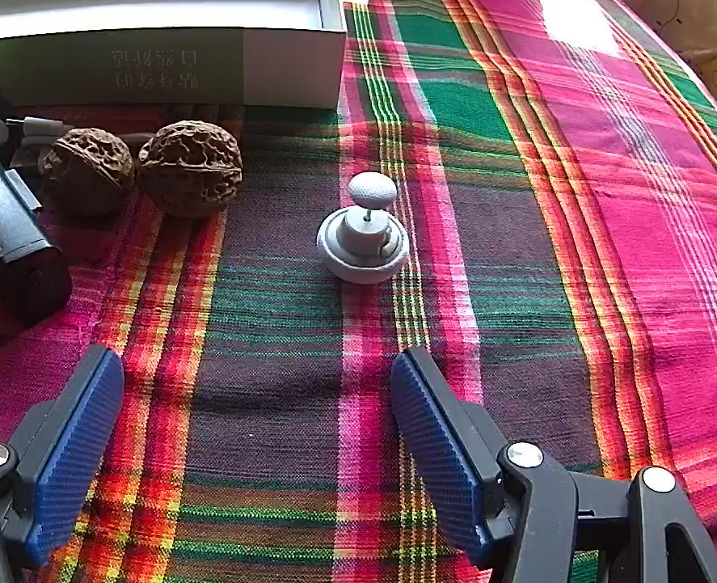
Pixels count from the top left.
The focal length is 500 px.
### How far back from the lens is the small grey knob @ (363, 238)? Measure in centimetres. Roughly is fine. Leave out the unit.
13

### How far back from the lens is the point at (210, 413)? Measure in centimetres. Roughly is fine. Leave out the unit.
12

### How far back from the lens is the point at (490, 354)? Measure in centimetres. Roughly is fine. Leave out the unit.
14

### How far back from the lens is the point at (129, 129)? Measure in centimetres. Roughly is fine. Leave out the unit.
17

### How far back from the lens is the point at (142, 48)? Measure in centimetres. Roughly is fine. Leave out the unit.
15

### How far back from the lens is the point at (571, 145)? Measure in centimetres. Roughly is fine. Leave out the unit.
20

